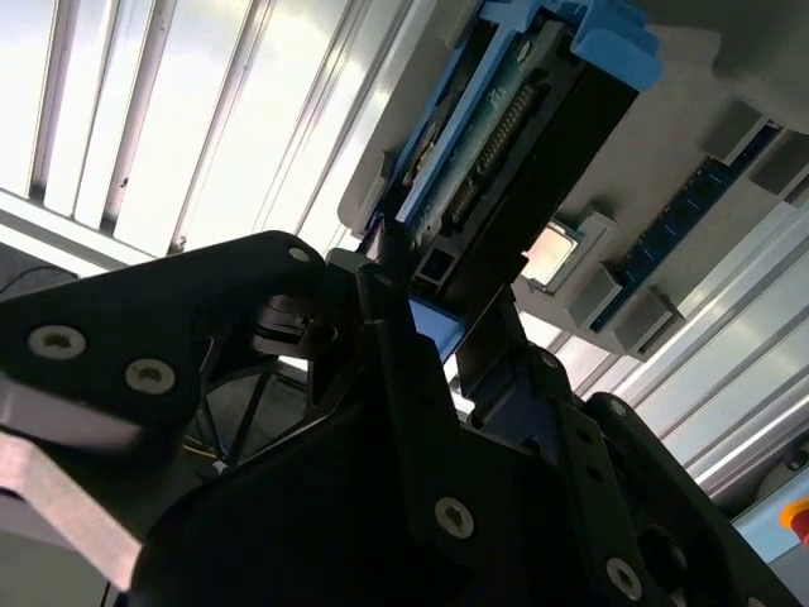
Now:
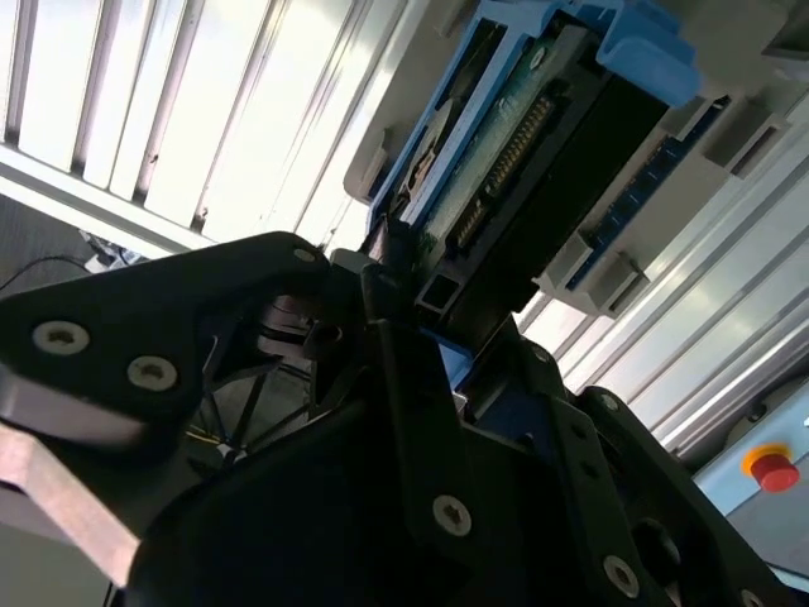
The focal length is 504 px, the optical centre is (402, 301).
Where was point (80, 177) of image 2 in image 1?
[40, 204]
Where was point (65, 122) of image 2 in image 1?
[20, 141]
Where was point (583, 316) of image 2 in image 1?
[607, 354]
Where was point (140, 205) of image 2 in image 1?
[109, 234]
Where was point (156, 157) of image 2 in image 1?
[125, 180]
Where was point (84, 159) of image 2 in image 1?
[44, 184]
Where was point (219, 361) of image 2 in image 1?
on the gripper
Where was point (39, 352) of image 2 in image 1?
on the gripper
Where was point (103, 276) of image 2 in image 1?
on the gripper
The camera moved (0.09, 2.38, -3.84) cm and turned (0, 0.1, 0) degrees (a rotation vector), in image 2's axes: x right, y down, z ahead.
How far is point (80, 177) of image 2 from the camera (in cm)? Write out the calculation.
Same point in image 1: (40, 204)
Lens distortion: small
Without the rotation = (40, 204) rotated by (0, -0.1, 0) degrees = (39, 204)
Shift in x = 39 − 80 = -41 px
Pixels from centre = 39 − 402 = -363 px
Depth = (focal length × move right − pixels from centre × move ahead) ÷ shift = (504 × 0.09 − (-363) × (-3.84)) ÷ (-41) = (45.36 − 1393.92) ÷ (-41) = -1348.56 ÷ (-41) = 32.9 cm
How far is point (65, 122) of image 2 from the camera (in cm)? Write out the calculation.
Same point in image 1: (20, 141)
Lens distortion: small
Without the rotation = (20, 141) rotated by (0, -0.1, 0) degrees = (19, 141)
Shift in x = 19 − 65 = -46 px
Pixels from centre = 19 − 402 = -383 px
Depth = (focal length × move right − pixels from centre × move ahead) ÷ shift = (504 × 0.09 − (-383) × (-3.84)) ÷ (-46) = (45.36 − 1470.72) ÷ (-46) = -1425.36 ÷ (-46) = 31.0 cm
